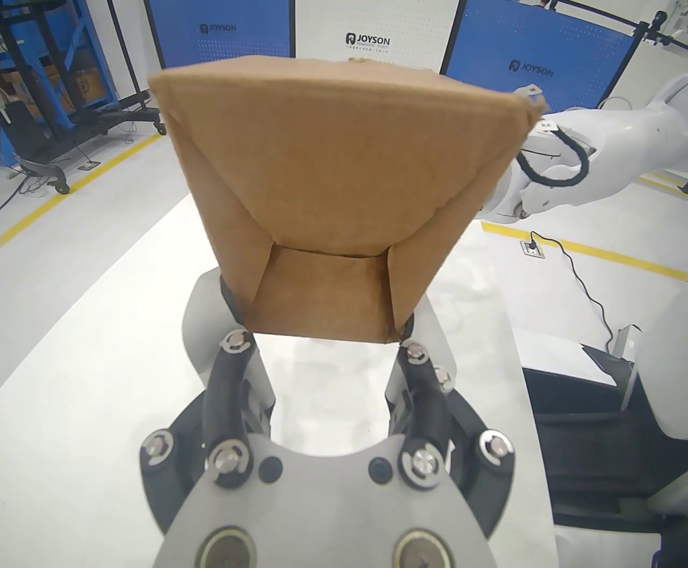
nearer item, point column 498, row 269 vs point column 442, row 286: Point column 442, row 286.
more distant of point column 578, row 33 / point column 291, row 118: Point column 578, row 33.
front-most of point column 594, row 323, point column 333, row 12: Point column 594, row 323.
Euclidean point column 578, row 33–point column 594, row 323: 2.46 m.
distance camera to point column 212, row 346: 0.09 m.
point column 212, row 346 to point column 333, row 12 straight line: 3.18 m.
